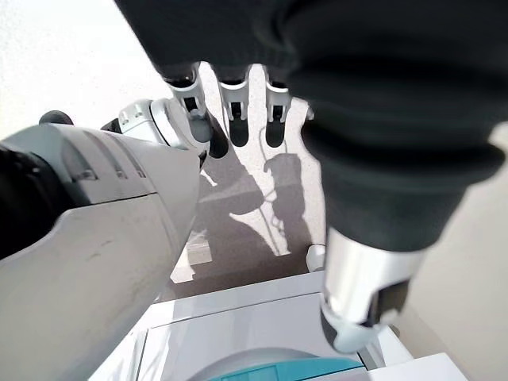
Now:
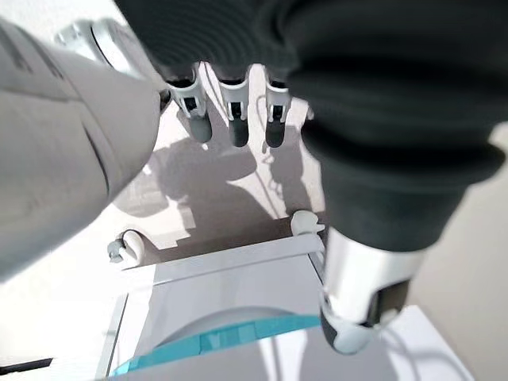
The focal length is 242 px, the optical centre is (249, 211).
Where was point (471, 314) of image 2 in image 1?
[493, 360]
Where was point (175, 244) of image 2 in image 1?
[191, 278]
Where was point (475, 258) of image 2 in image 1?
[493, 302]
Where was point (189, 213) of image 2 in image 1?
[206, 248]
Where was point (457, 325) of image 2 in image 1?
[480, 371]
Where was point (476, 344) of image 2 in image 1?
out of view
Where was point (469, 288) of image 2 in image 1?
[490, 333]
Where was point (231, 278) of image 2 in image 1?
[249, 317]
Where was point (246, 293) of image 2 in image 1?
[265, 333]
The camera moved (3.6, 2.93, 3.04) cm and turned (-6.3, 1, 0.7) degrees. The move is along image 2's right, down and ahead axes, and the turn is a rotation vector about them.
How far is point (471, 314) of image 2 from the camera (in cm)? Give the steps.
In image 1: (493, 360)
Lens distortion: small
Corrected for the turn = (493, 360) rotated by (6.3, -1, -0.7) degrees = (473, 321)
Parallax in y = 321 - 314 = 7 px, too small to triangulate
Depth ≈ 50.2 cm
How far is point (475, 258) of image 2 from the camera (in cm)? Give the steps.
In image 1: (493, 302)
Lens distortion: small
Corrected for the turn = (493, 302) rotated by (6.3, -1, -0.7) degrees = (478, 269)
Parallax in y = 269 - 258 = 11 px
Pixels from centre = 269 - 211 = 58 px
Depth = (focal length × move down - pixels from centre × move ahead) / parallax = (242 × 2.93 - 58 × 3.04) / 11 = (709.06 - 176.32) / 11 = 532.74 / 11 = 48.4 cm
